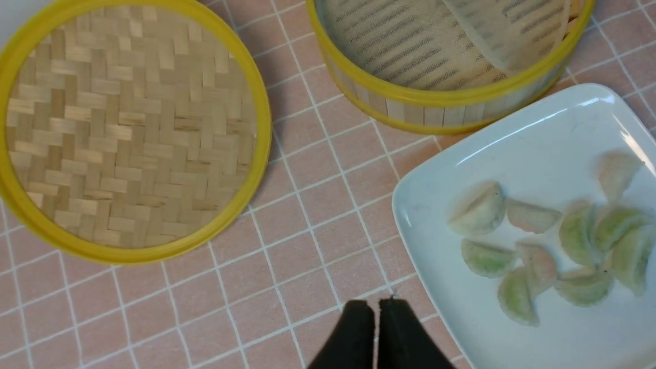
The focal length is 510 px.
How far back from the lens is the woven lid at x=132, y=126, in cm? about 50.1 centimetres
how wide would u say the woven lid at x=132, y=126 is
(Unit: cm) about 23.3 centimetres
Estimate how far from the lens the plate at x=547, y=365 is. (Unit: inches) about 16.6 inches
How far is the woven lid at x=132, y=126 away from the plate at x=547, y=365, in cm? about 43.8 centimetres
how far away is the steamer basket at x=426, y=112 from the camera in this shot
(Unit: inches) about 17.7 inches
